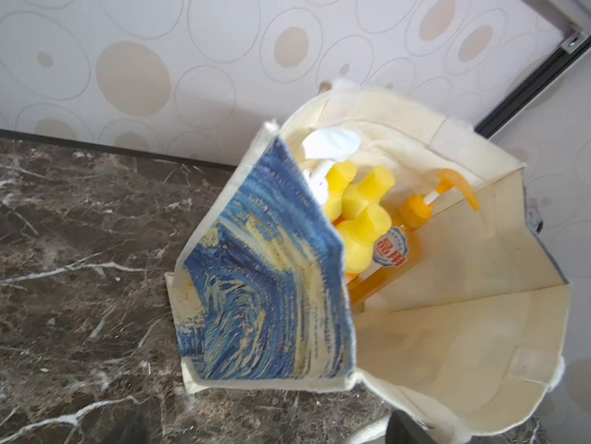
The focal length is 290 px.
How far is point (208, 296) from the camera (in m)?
0.326
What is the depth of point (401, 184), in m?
0.339
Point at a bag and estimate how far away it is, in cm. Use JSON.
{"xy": [451, 345], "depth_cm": 33.9}
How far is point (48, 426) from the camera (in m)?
0.285
